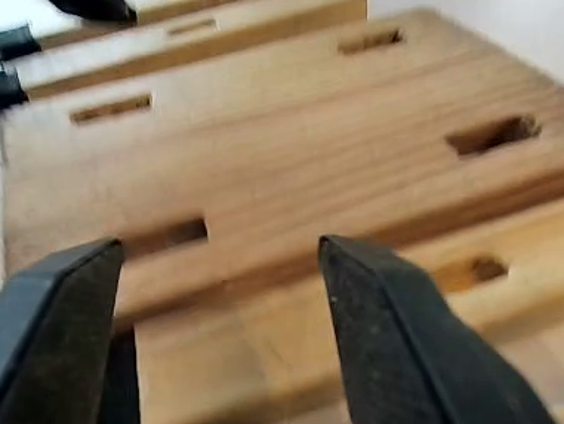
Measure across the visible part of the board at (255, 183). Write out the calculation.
Real span ≈ 22.4 cm
Opposite edges: (7, 261), (561, 89)
Span in pixels = √((561 - 7)² + (261 - 89)²) = 580 px
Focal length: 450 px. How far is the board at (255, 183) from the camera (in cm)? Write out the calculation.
Distance = focal length × real span / span in pixels = 450 × 22.4 / 580 = 17.4 cm
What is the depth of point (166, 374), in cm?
12.1
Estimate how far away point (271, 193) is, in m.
0.161
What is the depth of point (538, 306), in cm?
12.9
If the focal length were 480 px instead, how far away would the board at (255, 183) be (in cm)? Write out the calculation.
Distance = focal length × real span / span in pixels = 480 × 22.4 / 580 = 18.5 cm
